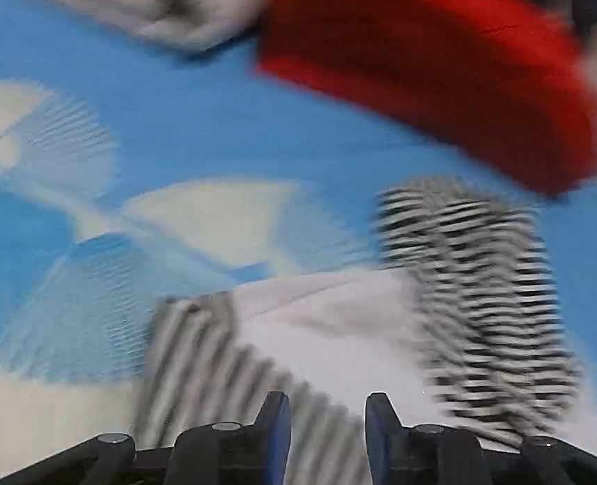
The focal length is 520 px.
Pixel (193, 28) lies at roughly 0.657 m from the camera.
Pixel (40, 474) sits 0.077 m from the camera.
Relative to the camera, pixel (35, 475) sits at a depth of 0.076 m.
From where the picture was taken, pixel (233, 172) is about 0.532 m away.
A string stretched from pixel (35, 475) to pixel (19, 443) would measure 0.248 m.
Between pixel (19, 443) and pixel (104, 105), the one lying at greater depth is pixel (104, 105).
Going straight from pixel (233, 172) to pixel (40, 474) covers 0.469 m.
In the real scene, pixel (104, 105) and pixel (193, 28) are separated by 0.193 m, point to point.
